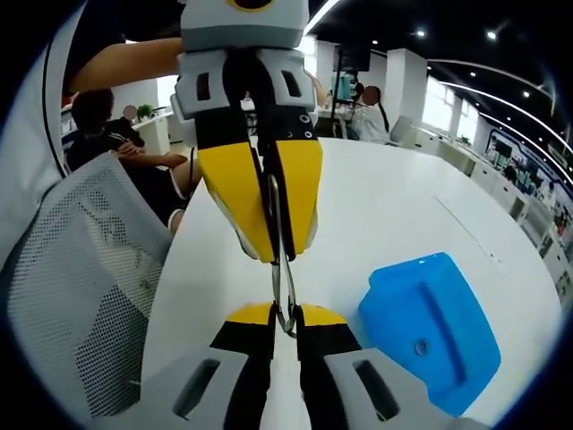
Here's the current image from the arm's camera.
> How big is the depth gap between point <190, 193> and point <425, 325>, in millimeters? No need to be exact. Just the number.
675
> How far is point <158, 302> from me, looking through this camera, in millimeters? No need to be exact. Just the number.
156
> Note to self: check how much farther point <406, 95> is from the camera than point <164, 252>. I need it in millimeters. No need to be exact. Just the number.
2555
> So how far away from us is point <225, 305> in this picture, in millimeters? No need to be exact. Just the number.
168
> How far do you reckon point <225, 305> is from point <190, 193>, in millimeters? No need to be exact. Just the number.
796
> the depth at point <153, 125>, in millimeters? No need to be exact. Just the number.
2228
